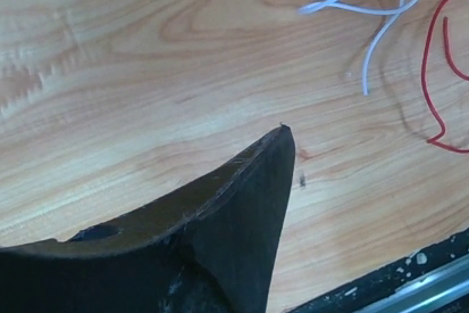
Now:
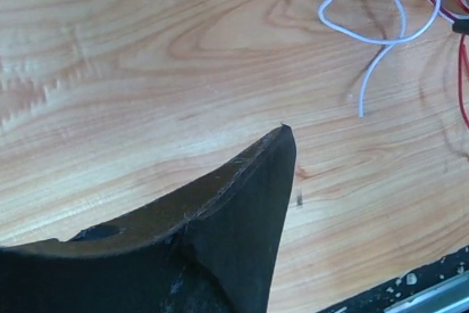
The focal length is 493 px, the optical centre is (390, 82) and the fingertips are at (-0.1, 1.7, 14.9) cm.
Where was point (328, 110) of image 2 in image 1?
[327, 89]
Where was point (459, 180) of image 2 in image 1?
[464, 158]
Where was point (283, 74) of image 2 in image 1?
[279, 54]
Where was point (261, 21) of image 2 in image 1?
[253, 0]
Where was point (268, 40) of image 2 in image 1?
[261, 19]
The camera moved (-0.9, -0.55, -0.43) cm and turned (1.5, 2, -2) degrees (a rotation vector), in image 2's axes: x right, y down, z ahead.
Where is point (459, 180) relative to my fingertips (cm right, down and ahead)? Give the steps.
Match in image 1: (464, 158)
Lens distortion: small
With the camera's turn undone = (464, 158) rotated by (-1.5, -2, 2) degrees = (444, 173)
Shift in x = 444 - 459 = -15 px
Pixels from centre = 444 - 390 = 54 px
Depth = (focal length * move right - pixels from centre * move ahead) / shift = (493 * (-0.9) - 54 * (-0.43)) / (-15) = (-443.7 - (-23.22)) / (-15) = -420.48 / (-15) = 28.0 cm
Right of the camera = (x - centre x) * depth / focal length = (459 - 390) * 28.0 / 493 = 3.9 cm
Down from the camera = (y - centre y) * depth / focal length = (180 - 82) * 28.0 / 493 = 5.6 cm
Offset = (right, down, depth) - fingertips = (3.9, 5.6, 28.0) - (-0.1, 1.7, 14.9) = (4.0, 3.9, 13.1) cm
Would closing now pinch that exact spot? no
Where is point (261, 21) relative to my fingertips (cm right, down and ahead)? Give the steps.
Match in image 1: (253, 0)
Lens distortion: small
With the camera's turn undone = (253, 0) rotated by (-1.5, -2, 2) degrees = (238, 7)
Shift in x = 238 - 261 = -23 px
Pixels from centre = 238 - 390 = -152 px
Depth = (focal length * move right - pixels from centre * move ahead) / shift = (493 * (-0.9) - (-152) * (-0.43)) / (-23) = (-443.7 - 65.36) / (-23) = -509.06 / (-23) = 22.1 cm
Right of the camera = (x - centre x) * depth / focal length = (261 - 390) * 22.1 / 493 = -5.8 cm
Down from the camera = (y - centre y) * depth / focal length = (21 - 82) * 22.1 / 493 = -2.7 cm
Offset = (right, down, depth) - fingertips = (-5.8, -2.7, 22.1) - (-0.1, 1.7, 14.9) = (-5.7, -4.4, 7.2) cm
Would closing now pinch that exact spot? no
